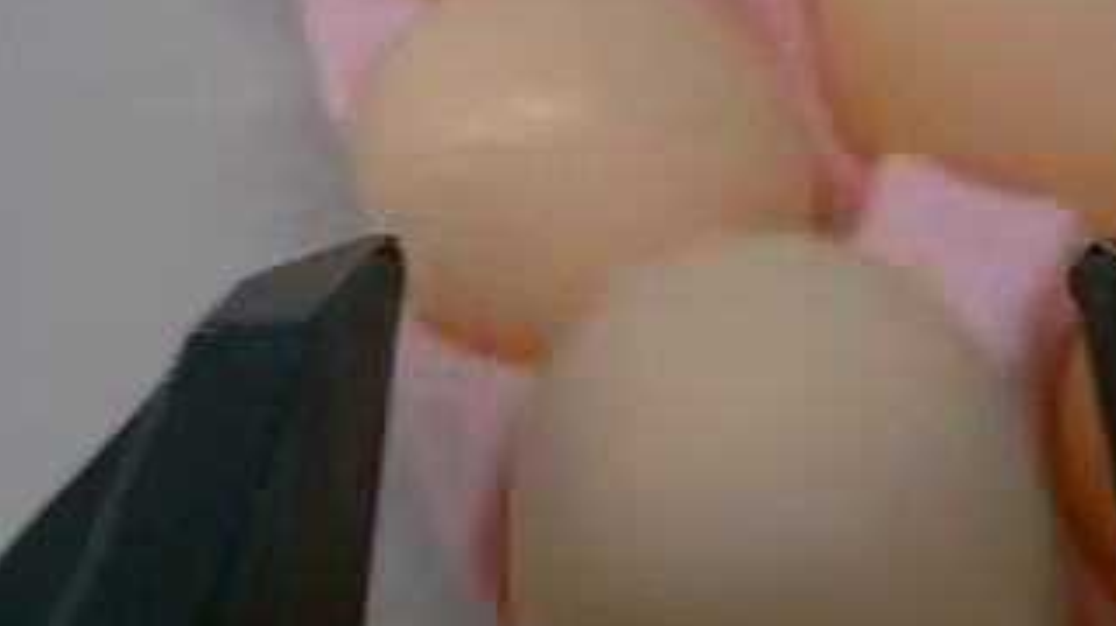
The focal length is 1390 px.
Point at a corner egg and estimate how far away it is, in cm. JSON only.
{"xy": [785, 578], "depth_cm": 8.1}
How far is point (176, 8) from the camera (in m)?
0.175
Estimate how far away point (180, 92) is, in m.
0.166
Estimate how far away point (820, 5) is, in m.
0.127
